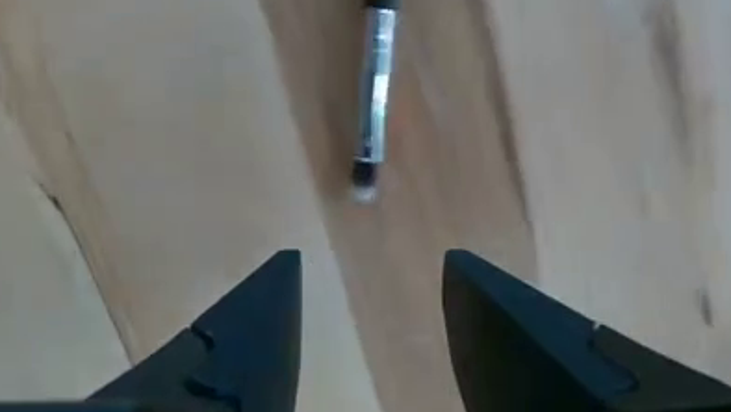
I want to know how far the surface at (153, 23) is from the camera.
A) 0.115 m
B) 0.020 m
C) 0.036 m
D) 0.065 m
A
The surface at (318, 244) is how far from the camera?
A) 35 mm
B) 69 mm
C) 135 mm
C
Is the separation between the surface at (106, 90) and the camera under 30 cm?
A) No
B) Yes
B
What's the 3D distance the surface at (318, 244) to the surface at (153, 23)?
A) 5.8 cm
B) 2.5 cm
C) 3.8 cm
A
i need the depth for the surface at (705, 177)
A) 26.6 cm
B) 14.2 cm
B
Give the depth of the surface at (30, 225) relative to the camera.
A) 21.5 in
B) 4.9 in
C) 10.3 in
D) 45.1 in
B
